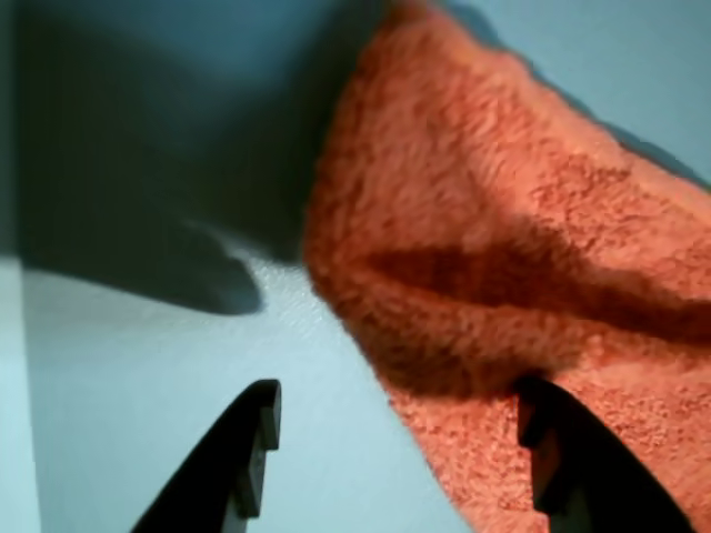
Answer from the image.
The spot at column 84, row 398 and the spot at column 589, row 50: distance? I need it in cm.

12.3 cm

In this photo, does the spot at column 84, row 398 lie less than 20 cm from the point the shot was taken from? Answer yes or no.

Yes

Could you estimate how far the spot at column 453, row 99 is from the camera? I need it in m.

0.063 m

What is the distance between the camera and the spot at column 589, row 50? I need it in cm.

6.8 cm

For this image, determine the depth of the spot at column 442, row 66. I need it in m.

0.061 m

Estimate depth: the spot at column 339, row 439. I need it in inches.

4.3 in

